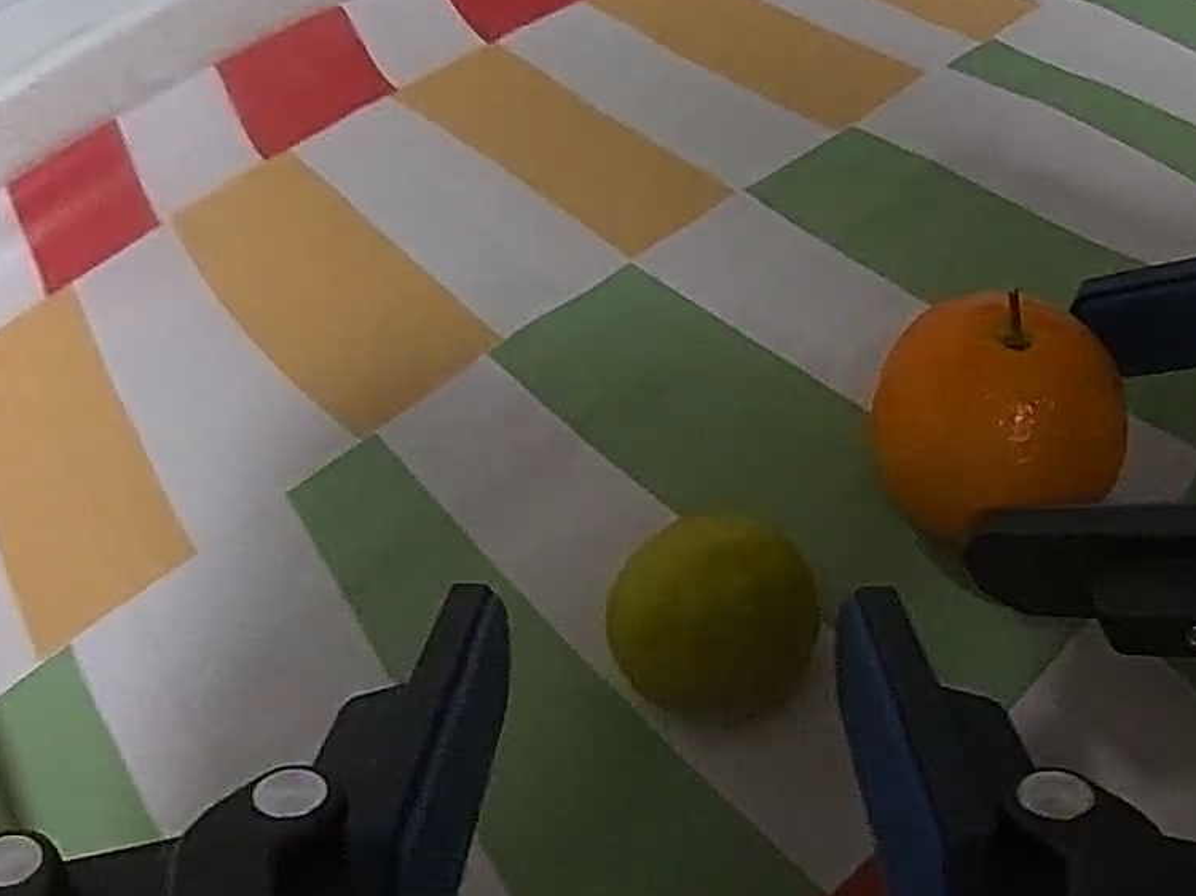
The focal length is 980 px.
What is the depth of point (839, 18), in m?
0.28
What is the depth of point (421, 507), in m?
0.17
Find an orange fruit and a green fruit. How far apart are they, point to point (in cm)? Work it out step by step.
Orange fruit: at (997, 405), depth ~ 13.2 cm
Green fruit: at (713, 614), depth ~ 12.6 cm
Offset across the image ~ 4.8 cm
Depth offset = 13.2 - 12.6 = 0.6 cm
Total distance = sqrt(offset across the image**2 + depth offset**2) = sqrt(4.8**2 + 0.6**2) = 4.8 cm
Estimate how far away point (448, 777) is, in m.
0.08
